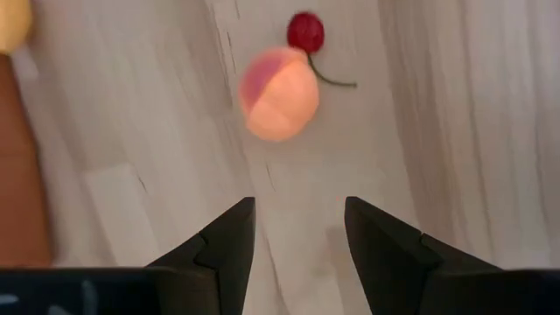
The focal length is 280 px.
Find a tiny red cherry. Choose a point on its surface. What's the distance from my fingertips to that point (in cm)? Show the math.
Where the fingertips would meet: pixel (305, 207), depth ~ 10.9 cm
Tiny red cherry: pixel (306, 30), depth ~ 17.5 cm
Ahead = object depth - fingertip depth = 17.5 - 10.9 = 6.6 cm
Right of the fingertips ~ 0.7 cm
Down from the fingertips ~ -9.9 cm
Straight-line distance = sqrt(ahead**2 + right**2 + down**2) = sqrt(6.6**2 + 0.7**2 + (-9.9)**2) = 11.9 cm
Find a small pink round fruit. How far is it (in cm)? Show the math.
Position in the image: (278, 88)
Edge pixels: (266, 50), (291, 136)
Size in the image = sqrt((291 - 266)**2 + (136 - 50)**2) = 90 px
Physical size ~ 5.3 cm
Depth = focal length * physical size / size in the image = 280 * 5.3 / 90 = 16.5 cm
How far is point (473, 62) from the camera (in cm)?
18.9
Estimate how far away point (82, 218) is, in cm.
23.7
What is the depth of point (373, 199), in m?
0.212
